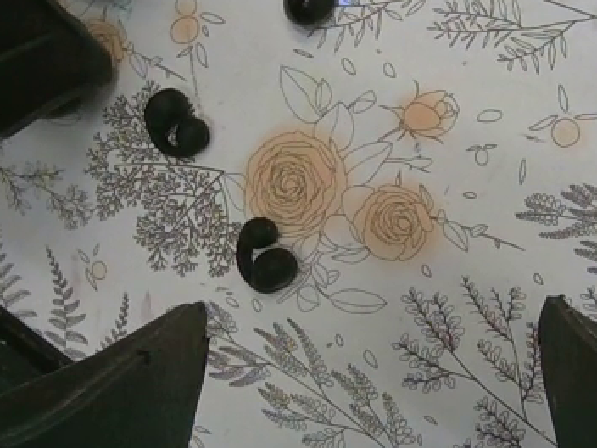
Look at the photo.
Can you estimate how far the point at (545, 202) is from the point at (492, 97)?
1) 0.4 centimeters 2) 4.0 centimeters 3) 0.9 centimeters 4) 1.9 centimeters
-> 2) 4.0 centimeters
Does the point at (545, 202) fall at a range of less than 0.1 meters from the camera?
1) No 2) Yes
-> 1) No
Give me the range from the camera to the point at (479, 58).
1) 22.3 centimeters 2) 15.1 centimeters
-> 1) 22.3 centimeters
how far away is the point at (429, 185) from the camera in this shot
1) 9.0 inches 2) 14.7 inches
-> 1) 9.0 inches
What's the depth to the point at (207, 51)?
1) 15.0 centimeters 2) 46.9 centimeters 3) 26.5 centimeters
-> 3) 26.5 centimeters
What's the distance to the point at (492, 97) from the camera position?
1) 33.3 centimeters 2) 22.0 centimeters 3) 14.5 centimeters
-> 2) 22.0 centimeters
